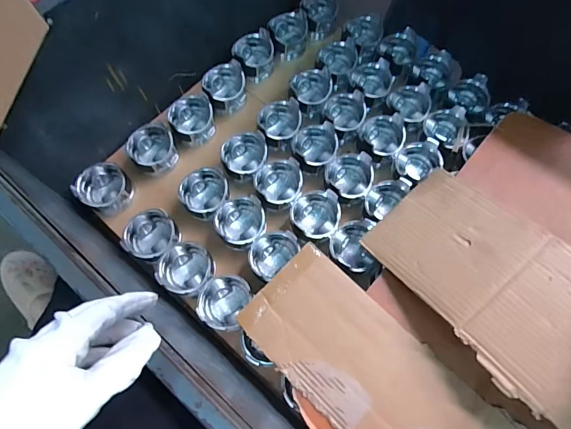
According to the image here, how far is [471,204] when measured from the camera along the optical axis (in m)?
0.580

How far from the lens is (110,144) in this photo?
29.18 inches

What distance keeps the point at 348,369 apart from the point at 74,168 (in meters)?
0.599

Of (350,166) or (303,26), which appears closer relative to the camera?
(350,166)

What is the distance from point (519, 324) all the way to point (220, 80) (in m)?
0.673

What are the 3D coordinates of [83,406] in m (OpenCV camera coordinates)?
(-0.117, 0.111, 0.220)

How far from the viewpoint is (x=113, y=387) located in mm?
233

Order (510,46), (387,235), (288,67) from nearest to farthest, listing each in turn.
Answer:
1. (387,235)
2. (510,46)
3. (288,67)

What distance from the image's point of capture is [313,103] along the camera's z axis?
0.747 meters

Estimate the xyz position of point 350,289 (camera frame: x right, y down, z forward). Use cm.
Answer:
(9.9, 11.2, 57.3)

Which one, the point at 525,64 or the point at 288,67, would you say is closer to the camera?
the point at 525,64

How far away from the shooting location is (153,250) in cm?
66.3

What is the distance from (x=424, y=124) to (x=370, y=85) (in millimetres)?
151

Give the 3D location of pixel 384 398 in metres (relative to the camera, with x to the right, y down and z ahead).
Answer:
(0.137, 0.254, 0.523)

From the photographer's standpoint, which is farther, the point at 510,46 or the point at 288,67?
the point at 288,67

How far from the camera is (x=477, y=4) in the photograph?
2.159 feet

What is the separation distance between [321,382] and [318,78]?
1.899 ft

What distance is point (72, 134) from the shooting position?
2.152ft

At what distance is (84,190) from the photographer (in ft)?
2.276

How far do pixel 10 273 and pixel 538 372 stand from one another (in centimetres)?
93.4

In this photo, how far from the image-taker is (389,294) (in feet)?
1.912

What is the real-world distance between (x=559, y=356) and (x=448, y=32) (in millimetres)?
593

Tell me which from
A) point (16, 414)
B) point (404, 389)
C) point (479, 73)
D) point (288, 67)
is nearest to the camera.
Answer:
point (16, 414)
